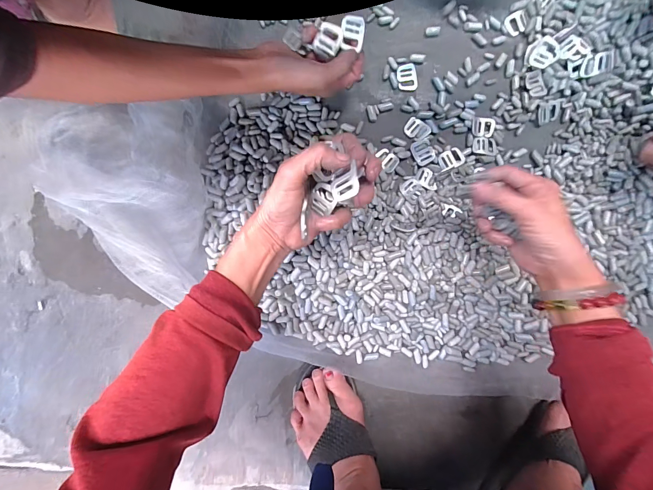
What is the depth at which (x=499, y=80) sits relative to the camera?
0.433m

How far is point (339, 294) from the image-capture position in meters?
0.415

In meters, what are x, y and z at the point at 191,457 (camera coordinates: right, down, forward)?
(-0.191, 0.300, 0.450)

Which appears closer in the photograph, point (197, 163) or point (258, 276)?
point (258, 276)

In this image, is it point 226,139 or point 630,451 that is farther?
point 226,139

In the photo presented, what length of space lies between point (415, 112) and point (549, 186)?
209 millimetres

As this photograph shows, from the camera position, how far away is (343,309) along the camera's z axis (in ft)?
1.408

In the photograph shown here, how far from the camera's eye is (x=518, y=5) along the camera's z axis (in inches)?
16.63

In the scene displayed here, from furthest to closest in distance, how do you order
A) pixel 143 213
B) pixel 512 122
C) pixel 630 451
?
pixel 512 122 > pixel 143 213 > pixel 630 451

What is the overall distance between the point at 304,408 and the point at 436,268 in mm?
261

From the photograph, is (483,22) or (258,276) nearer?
(258,276)

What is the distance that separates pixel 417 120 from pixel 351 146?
0.214 meters

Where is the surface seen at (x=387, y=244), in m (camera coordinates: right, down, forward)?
(0.083, -0.001, 0.433)

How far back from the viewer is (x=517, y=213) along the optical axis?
295 millimetres

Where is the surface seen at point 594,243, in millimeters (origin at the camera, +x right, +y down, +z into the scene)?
(359, -2, 427)

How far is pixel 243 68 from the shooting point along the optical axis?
33.1 centimetres

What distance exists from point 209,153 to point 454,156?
1.122 feet

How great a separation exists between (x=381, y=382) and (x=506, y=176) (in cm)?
31.4

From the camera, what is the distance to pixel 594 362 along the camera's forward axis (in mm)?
268

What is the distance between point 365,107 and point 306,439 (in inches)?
17.95

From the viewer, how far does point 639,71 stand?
1.301 feet

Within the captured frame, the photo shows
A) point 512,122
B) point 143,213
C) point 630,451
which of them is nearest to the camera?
point 630,451

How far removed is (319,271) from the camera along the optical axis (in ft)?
1.380
